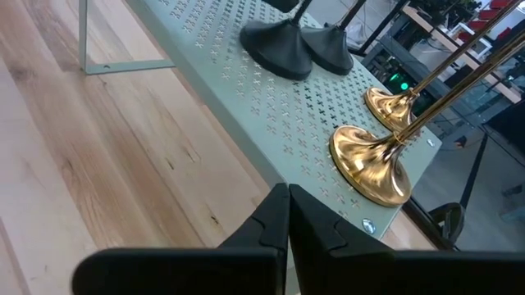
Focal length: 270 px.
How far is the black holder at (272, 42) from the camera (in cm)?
21.3
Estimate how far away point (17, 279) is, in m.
0.183
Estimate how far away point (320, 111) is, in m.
0.196
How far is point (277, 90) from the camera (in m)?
0.186
